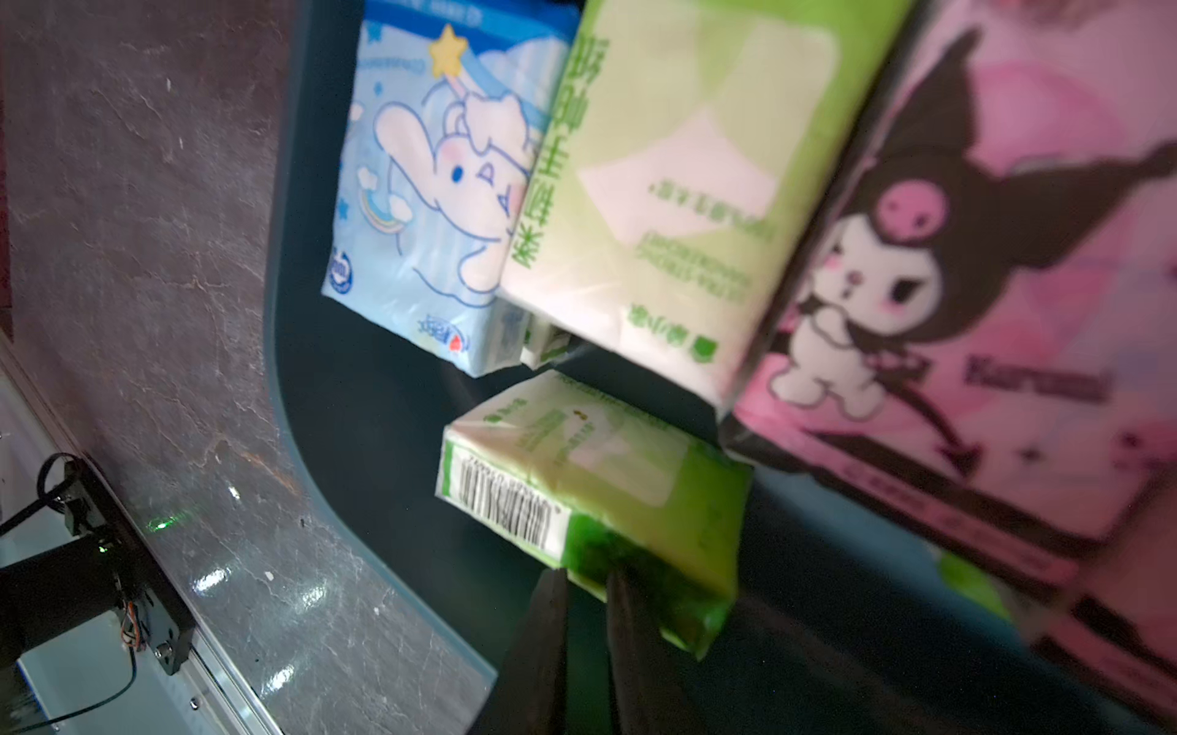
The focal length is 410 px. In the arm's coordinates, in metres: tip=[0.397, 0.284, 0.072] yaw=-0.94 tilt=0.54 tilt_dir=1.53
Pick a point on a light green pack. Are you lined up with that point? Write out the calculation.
Light green pack: at (586, 481)
Where the gripper would land: (586, 590)
Gap right in the picture ≈ -0.002 m
Gap up in the picture ≈ 0.023 m
Picture right, in the arm's axes = (cos(yaw), sin(yaw)) = (cos(-0.94), sin(-0.94)) = (0.590, -0.808)
Picture up, in the arm's axes = (-sin(yaw), cos(yaw)) = (0.808, 0.590)
Move = gap right × picture right + gap up × picture up = -0.002 × (0.590, -0.808) + 0.023 × (0.808, 0.590) = (0.017, 0.015) m
Target = tip + move = (0.397, 0.284) + (0.017, 0.015) = (0.414, 0.299) m
Distance to move = √(0.017² + 0.015²) = 0.023 m
Lined up (within 0.02 m)? 0.023 ≥ 0.02, so no
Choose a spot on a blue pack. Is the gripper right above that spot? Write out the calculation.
Blue pack: at (460, 67)
Where the gripper would land: (586, 590)
Gap right in the picture ≈ -0.023 m
Gap up in the picture ≈ 0.106 m
Picture right, in the arm's axes = (cos(yaw), sin(yaw)) = (cos(-0.94), sin(-0.94)) = (0.590, -0.808)
Picture up, in the arm's axes = (-sin(yaw), cos(yaw)) = (0.808, 0.590)
Move = gap right × picture right + gap up × picture up = -0.023 × (0.590, -0.808) + 0.106 × (0.808, 0.590) = (0.072, 0.081) m
Target = tip + move = (0.397, 0.284) + (0.072, 0.081) = (0.469, 0.365) m
Distance to move = √(0.072² + 0.081²) = 0.108 m
Lined up (within 0.02 m)? 0.108 ≥ 0.02, so no
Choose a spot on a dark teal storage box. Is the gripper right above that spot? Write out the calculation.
Dark teal storage box: at (843, 610)
Where the gripper would land: (586, 590)
Gap right in the picture ≈ 0.060 m
Gap up in the picture ≈ -0.021 m
Picture right, in the arm's axes = (cos(yaw), sin(yaw)) = (cos(-0.94), sin(-0.94)) = (0.590, -0.808)
Picture up, in the arm's axes = (-sin(yaw), cos(yaw)) = (0.808, 0.590)
Move = gap right × picture right + gap up × picture up = 0.060 × (0.590, -0.808) + (-0.021) × (0.808, 0.590) = (0.018, -0.061) m
Target = tip + move = (0.397, 0.284) + (0.018, -0.061) = (0.415, 0.223) m
Distance to move = √(0.018² + (-0.061)²) = 0.064 m
Lined up (within 0.02 m)? 0.064 ≥ 0.02, so no
